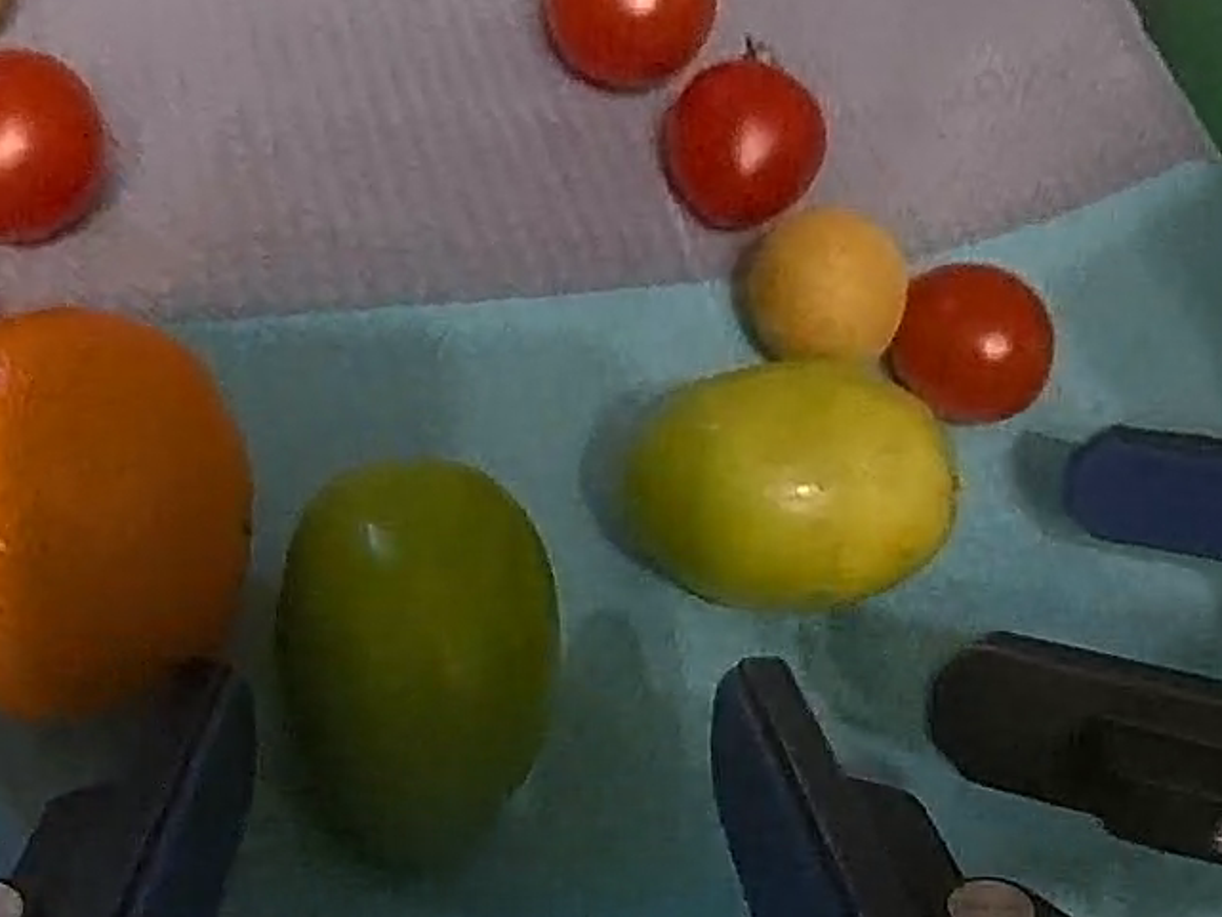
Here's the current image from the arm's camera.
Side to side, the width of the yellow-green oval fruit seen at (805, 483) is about 4.4 centimeters.
